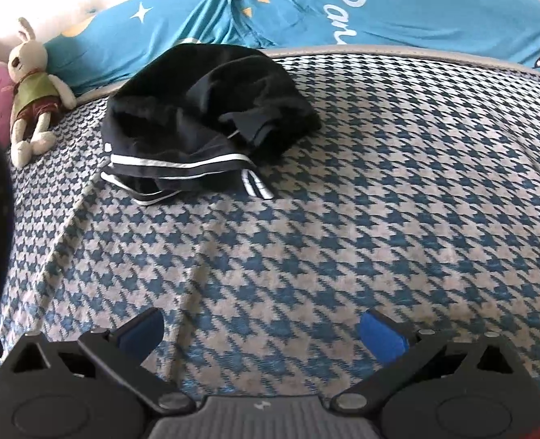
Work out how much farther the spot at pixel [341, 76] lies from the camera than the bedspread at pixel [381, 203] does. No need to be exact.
5in

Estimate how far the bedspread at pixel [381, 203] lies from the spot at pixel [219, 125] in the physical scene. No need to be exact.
6in

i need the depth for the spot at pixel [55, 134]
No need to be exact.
17in

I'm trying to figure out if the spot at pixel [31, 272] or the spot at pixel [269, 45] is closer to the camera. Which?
the spot at pixel [31, 272]

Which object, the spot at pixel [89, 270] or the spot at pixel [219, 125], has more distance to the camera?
the spot at pixel [219, 125]

